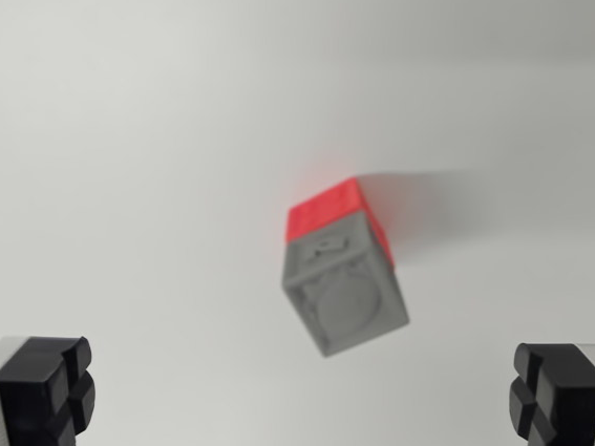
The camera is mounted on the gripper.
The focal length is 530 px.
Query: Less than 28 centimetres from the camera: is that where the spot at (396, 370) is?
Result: No.
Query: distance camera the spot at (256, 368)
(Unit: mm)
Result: About 437 millimetres.
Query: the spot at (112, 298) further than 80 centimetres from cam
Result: No.
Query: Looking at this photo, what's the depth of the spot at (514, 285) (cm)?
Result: About 40.0 centimetres.
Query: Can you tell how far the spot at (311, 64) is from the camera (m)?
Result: About 0.343 metres.
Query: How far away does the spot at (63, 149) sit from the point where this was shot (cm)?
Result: About 37.1 centimetres.
